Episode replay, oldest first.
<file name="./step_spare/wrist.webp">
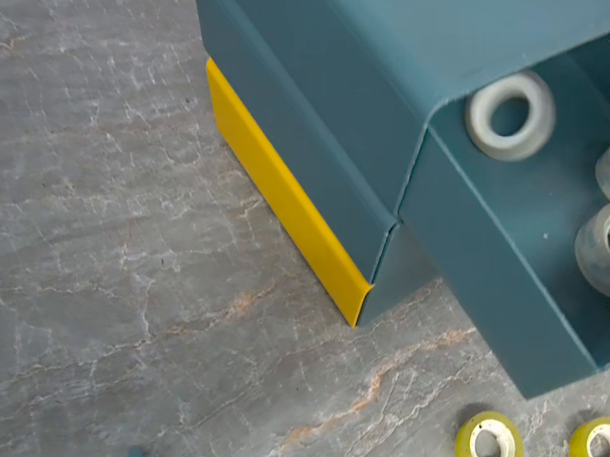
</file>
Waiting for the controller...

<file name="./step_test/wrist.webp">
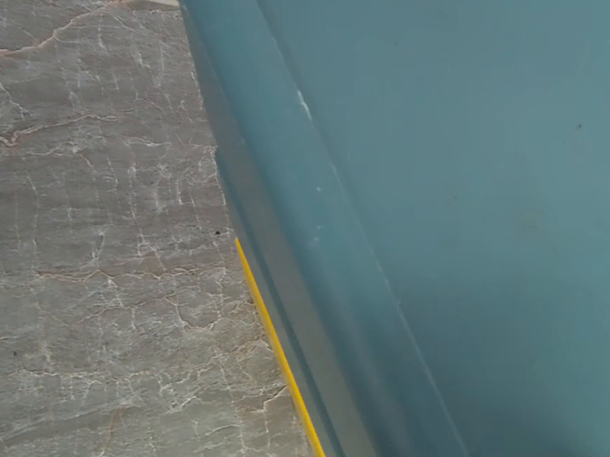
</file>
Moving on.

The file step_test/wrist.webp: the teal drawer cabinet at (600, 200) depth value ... 4.4in
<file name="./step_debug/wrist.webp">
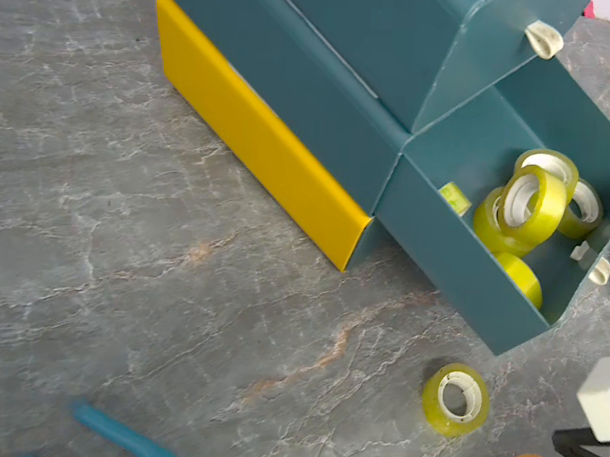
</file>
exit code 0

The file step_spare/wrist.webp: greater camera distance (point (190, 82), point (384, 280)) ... point (190, 82)
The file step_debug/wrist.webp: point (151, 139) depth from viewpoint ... 15.8in
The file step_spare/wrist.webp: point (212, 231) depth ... 15.8in
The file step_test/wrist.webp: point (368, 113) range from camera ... 4.6in
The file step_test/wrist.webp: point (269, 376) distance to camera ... 12.2in
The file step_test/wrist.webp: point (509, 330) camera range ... 3.7in
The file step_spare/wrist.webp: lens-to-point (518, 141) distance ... 9.5in
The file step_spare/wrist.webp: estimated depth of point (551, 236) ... 9.2in
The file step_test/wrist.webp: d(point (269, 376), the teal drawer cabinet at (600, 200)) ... 9.5in
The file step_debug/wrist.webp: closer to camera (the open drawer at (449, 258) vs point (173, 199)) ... the open drawer at (449, 258)
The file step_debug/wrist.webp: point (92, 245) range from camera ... 13.9in
